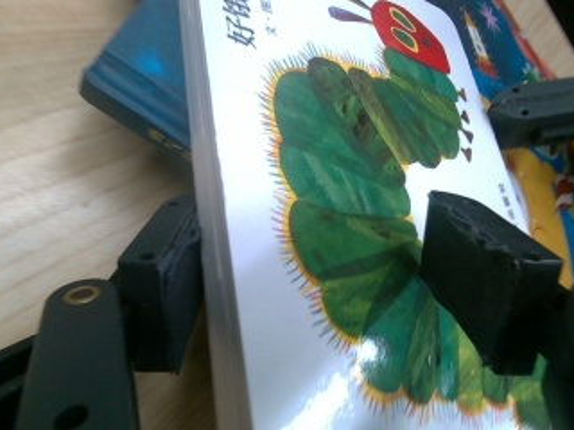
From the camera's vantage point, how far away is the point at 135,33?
0.315 ft

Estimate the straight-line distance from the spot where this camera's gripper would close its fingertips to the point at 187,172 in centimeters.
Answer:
4.6

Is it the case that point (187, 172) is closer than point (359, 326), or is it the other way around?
point (359, 326)

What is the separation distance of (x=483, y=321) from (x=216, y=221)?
55 mm

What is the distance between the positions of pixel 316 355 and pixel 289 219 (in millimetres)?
31

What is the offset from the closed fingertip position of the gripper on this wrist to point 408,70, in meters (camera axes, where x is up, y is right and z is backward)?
(0.060, 0.037, -0.028)

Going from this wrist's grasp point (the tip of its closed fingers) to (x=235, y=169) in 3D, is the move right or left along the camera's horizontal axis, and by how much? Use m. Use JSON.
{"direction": "left", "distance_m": 0.017}

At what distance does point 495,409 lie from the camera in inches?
4.48

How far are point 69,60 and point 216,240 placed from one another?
81mm

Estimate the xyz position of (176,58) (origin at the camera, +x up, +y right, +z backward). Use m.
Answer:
(0.039, -0.028, -0.097)

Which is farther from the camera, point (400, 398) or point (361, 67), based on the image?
point (361, 67)

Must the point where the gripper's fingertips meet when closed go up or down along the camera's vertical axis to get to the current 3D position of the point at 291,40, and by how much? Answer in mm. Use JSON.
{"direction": "up", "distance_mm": 53}

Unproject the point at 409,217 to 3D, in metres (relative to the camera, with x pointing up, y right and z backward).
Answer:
(-0.001, 0.037, -0.117)

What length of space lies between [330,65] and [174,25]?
4.2 cm

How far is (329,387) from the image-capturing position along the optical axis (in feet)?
0.28

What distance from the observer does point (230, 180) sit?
0.08m

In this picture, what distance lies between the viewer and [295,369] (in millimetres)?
83

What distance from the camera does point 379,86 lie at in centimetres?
12.1

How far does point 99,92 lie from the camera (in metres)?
0.09

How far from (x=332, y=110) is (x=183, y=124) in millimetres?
38

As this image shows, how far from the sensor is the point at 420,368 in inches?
4.02

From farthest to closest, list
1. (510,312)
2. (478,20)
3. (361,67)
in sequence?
(478,20)
(361,67)
(510,312)

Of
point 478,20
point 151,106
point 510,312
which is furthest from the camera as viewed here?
point 478,20

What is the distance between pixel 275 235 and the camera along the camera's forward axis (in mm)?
79

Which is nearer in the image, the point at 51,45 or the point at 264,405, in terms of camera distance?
the point at 264,405

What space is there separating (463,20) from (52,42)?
0.20m

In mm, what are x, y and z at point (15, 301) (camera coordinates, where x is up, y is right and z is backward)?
(-21, -64, -90)
